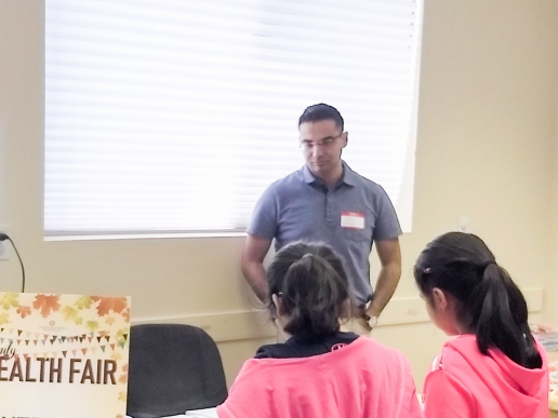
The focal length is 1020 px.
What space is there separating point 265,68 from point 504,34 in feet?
4.43

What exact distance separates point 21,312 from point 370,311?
2297mm

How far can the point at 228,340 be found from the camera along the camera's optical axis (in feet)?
12.8

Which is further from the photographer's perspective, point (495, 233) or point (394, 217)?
point (495, 233)

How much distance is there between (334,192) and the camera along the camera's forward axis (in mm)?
3876

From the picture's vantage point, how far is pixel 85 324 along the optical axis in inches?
72.4

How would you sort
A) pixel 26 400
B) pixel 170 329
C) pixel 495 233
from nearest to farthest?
pixel 26 400
pixel 170 329
pixel 495 233

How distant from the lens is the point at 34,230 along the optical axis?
340 centimetres

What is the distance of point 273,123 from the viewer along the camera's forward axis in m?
4.11

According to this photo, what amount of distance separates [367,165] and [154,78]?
111 cm

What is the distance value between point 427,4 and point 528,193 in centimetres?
111

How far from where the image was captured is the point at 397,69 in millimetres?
4507

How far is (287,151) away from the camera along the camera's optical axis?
4.17 meters

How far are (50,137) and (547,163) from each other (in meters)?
2.65

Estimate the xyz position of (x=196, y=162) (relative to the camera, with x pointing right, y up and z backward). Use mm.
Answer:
(-313, 172, -3905)

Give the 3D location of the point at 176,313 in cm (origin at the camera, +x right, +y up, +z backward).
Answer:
(-38, -39, -377)

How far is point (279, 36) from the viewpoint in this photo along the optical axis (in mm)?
4101

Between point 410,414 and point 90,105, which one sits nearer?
point 410,414

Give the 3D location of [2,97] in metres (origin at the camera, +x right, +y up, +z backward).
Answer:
(-0.88, 0.35, -3.31)

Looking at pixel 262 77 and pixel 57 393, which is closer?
pixel 57 393

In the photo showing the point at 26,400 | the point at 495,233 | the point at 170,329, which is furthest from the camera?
the point at 495,233

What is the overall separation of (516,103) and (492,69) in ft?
0.77

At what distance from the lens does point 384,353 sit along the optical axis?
6.31ft
